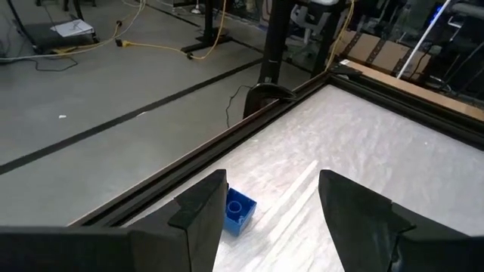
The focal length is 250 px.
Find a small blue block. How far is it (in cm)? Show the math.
Position in the image: (239, 204)
Edge pixels: (225, 229), (244, 196)
Size in the image = sqrt((244 - 225)^2 + (229 - 196)^2) = 38 px
Physical size ≈ 3.7 cm
Depth = focal length * physical size / size in the image = 250 * 3.7 / 38 = 24.3 cm
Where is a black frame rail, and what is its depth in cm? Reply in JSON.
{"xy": [448, 121], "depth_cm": 42.8}
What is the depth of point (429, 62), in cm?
233.5
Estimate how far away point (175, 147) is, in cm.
154.6
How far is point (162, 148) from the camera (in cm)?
152.9
